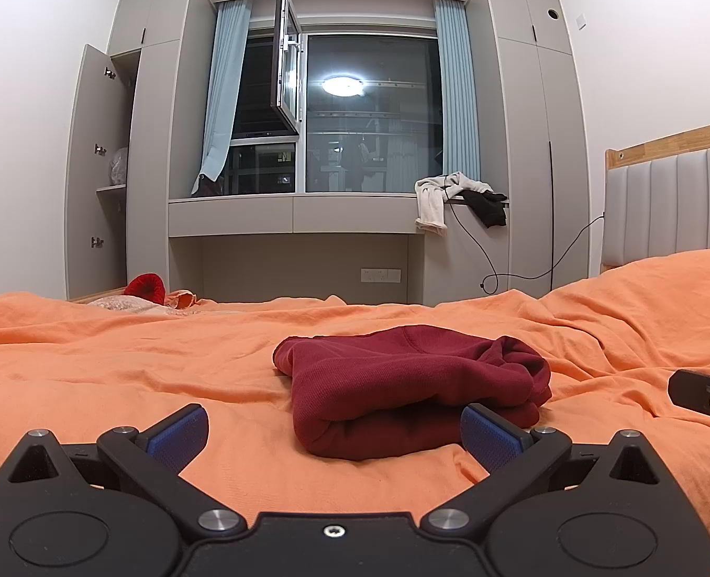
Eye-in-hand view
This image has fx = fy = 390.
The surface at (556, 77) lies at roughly 6 feet from the camera.
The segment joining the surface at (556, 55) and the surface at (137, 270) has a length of 9 feet.
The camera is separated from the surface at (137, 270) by 6 feet.
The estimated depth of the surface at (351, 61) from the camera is 9 feet.
